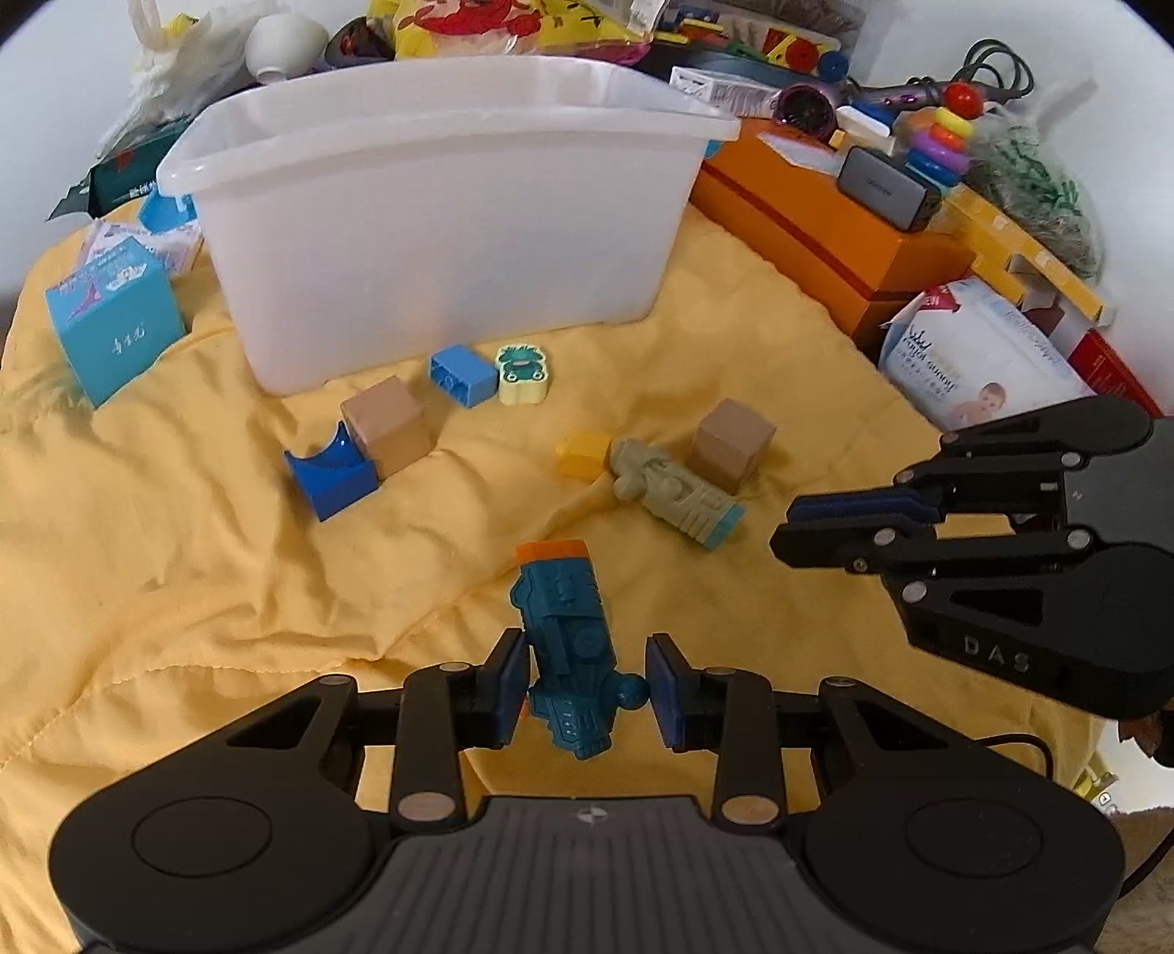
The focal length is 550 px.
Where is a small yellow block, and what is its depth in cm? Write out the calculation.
Location: (584, 453)
Edges: (555, 450), (605, 459)
Size in the image = sqrt((605 - 555)^2 + (459 - 450)^2) = 51 px
True size ≈ 2.2 cm
Distance = focal length * true size / size in the image = 550 * 2.2 / 51 = 23.7 cm
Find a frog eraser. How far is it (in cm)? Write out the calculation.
Location: (523, 375)
Edges: (499, 376), (549, 373)
Size in the image = sqrt((549 - 499)^2 + (376 - 373)^2) = 50 px
True size ≈ 2.5 cm
Distance = focal length * true size / size in the image = 550 * 2.5 / 50 = 27.5 cm
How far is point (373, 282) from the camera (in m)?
0.222
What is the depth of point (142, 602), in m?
0.171
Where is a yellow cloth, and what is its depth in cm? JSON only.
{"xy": [147, 588], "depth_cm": 17.7}
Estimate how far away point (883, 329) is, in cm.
35.5
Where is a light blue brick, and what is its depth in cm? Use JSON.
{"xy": [463, 375], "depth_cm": 25.6}
